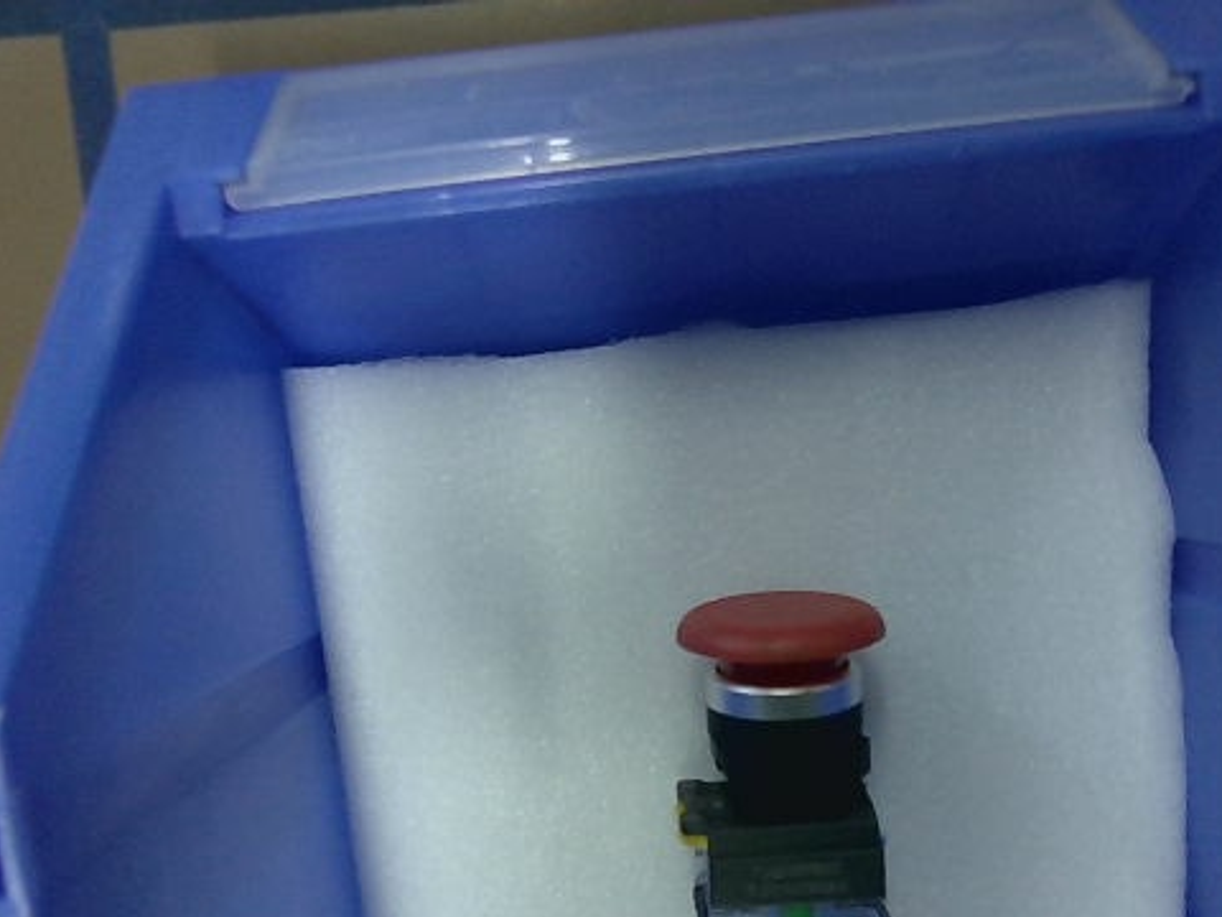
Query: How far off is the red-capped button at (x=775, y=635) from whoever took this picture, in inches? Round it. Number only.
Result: 8
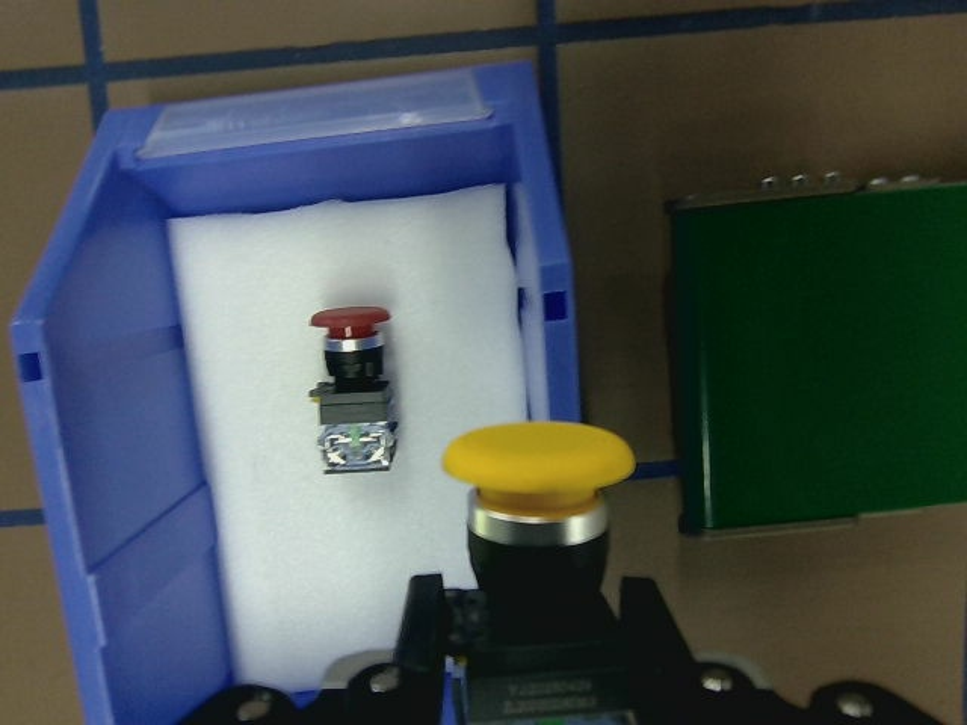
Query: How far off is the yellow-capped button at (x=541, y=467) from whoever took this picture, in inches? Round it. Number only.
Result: 6
